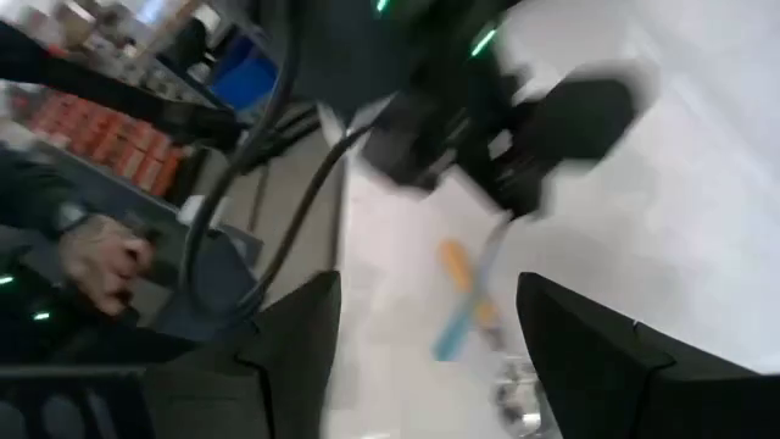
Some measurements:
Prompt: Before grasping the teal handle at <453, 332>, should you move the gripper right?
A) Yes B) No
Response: A

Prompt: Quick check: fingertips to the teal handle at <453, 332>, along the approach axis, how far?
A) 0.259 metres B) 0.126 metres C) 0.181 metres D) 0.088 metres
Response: C

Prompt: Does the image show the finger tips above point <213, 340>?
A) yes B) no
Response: A

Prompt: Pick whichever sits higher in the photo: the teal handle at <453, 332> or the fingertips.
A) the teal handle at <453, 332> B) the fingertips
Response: B

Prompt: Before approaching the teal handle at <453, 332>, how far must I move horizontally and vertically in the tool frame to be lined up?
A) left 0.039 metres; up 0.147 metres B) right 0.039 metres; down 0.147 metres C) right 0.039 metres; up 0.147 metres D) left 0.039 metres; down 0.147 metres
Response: B

